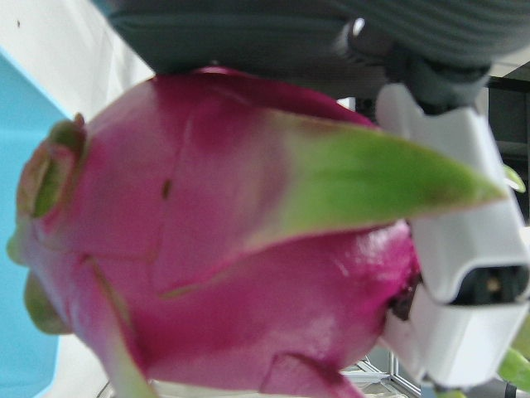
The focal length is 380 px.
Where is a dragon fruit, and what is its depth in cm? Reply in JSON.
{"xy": [210, 231], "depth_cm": 7.7}
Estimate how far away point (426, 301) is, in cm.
7.7
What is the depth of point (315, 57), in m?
0.086
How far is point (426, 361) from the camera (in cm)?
8.2
